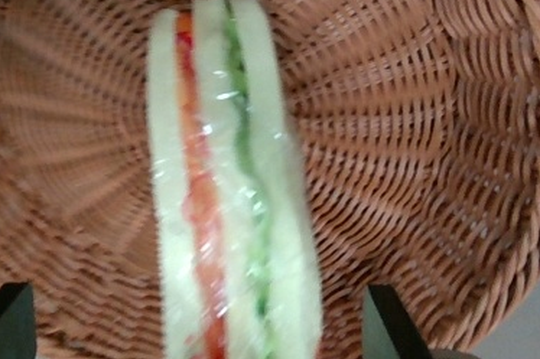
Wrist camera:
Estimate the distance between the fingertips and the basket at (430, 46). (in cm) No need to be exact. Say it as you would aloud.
Fourteen centimetres
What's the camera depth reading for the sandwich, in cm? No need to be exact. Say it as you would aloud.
Eighteen centimetres
